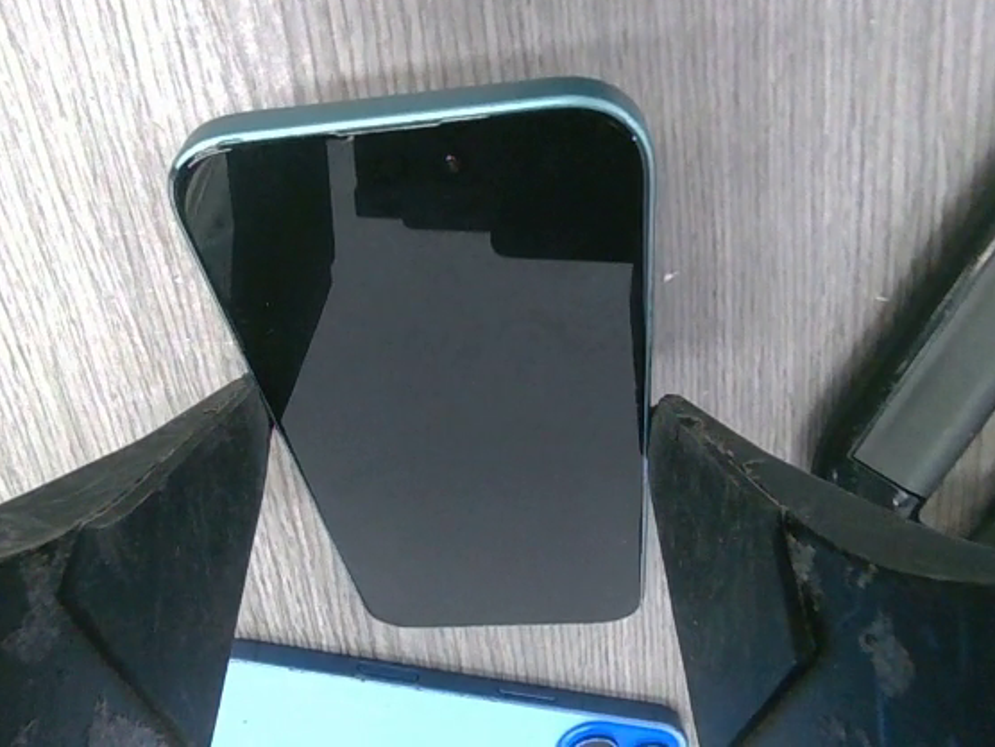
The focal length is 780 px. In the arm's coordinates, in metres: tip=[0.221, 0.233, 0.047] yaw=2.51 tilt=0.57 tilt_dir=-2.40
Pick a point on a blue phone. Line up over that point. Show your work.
Blue phone: pixel (303, 697)
Going straight down, the gripper lands at: (456, 407)
Gap right in the image: about -0.039 m
Gap up in the image: about -0.101 m
Image right, in the arm's axes = (cos(yaw), sin(yaw)) = (cos(2.51), sin(2.51)) = (-0.807, 0.590)
Image up, in the arm's axes = (-sin(yaw), cos(yaw)) = (-0.590, -0.807)
Move = gap right * image right + gap up * image up = -0.039 * (-0.807, 0.590) + (-0.101) * (-0.590, -0.807) = (0.091, 0.058) m
Target = tip + move = (0.221, 0.233) + (0.091, 0.058) = (0.312, 0.291) m
Distance to move = sqrt(0.091^2 + 0.058^2) = 0.108 m
Already lined up (within 0.02 m)? 0.108 >= 0.02, so no
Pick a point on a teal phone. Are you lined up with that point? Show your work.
Teal phone: pixel (419, 226)
Going straight down, the gripper lands at: (456, 407)
Gap right in the image: about -0.008 m
Gap up in the image: about 0.040 m
Image right, in the arm's axes = (cos(yaw), sin(yaw)) = (cos(2.51), sin(2.51)) = (-0.807, 0.590)
Image up, in the arm's axes = (-sin(yaw), cos(yaw)) = (-0.590, -0.807)
Move = gap right * image right + gap up * image up = -0.008 * (-0.807, 0.590) + 0.040 * (-0.590, -0.807) = (-0.017, -0.037) m
Target = tip + move = (0.221, 0.233) + (-0.017, -0.037) = (0.204, 0.196) m
Distance to move = sqrt((-0.017)^2 + (-0.037)^2) = 0.041 m
Lined up (within 0.02 m)? 0.041 >= 0.02, so no
